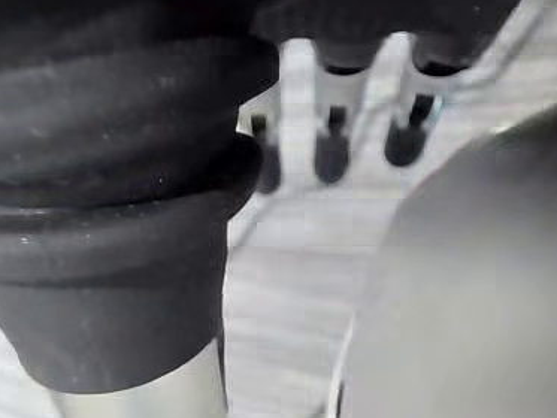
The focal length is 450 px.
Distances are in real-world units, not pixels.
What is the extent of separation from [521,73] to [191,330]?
57.8 cm

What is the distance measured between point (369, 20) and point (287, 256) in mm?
546

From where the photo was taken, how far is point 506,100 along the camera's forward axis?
1.731ft

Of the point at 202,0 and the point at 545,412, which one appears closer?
the point at 202,0

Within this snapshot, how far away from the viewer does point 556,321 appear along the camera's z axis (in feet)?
0.510

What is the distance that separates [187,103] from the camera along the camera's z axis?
0.158 ft

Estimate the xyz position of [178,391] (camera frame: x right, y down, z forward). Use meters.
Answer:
(-0.014, 0.026, 0.063)

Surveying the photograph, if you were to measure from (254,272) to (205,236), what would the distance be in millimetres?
596

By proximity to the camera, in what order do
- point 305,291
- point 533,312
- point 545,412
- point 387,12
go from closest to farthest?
point 387,12, point 545,412, point 533,312, point 305,291

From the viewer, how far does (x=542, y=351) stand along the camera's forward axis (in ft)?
0.498

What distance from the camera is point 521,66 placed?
1.739 feet

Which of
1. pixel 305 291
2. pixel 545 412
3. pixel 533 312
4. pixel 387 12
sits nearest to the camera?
pixel 387 12

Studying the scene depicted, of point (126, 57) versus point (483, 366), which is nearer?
point (126, 57)

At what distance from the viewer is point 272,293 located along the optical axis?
24.53 inches

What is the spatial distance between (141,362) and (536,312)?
15.7 centimetres

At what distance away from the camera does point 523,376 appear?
152mm

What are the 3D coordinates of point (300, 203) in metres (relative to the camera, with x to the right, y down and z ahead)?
(0.032, -0.006, 0.635)

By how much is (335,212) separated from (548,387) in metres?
0.465

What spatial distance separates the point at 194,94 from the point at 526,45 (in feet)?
1.958

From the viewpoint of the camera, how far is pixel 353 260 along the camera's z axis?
574 mm

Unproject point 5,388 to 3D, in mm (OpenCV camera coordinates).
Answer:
(-525, 347, 859)

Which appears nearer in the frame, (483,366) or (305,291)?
(483,366)

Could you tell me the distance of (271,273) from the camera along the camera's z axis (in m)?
0.632
